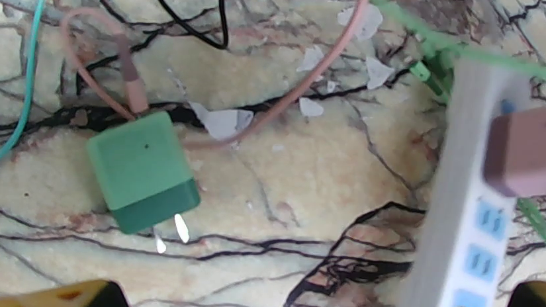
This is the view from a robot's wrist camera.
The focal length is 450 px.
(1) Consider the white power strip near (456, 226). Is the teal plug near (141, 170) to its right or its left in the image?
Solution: Left.
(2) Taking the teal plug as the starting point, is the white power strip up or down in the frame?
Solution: Down.
